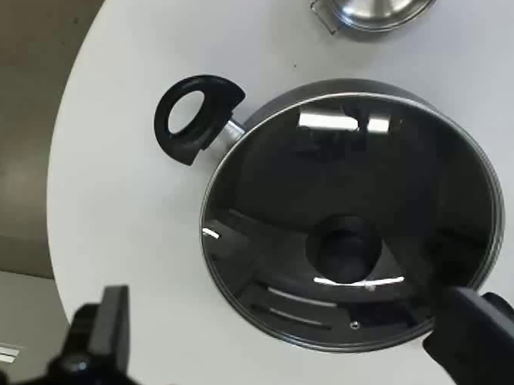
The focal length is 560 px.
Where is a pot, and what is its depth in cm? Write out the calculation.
Location: (342, 190)
Opposite edges: (323, 350), (330, 80)
Apparent size = √((330 - 323)² + (350 - 80)²) = 270 px
Real size ≈ 26.0 cm
Distance = focal length × real size / apparent size = 560 × 26.0 / 270 = 53.9 cm
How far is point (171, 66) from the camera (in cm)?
57.2
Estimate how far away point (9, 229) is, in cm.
173.9
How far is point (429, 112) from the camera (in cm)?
46.7
